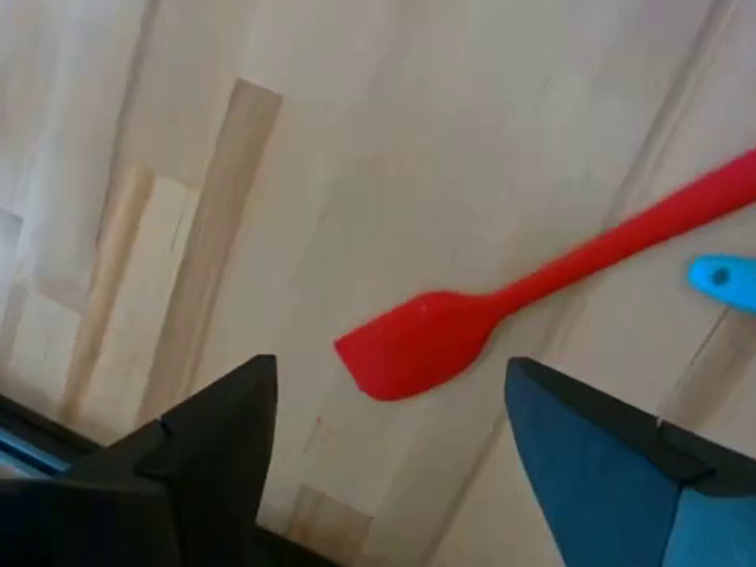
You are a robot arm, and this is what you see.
the small red spatula at (437, 345) L/R of the gripper = Right
remaining end effector advance to the small red spatula at (437, 345) = 10.1 centimeters
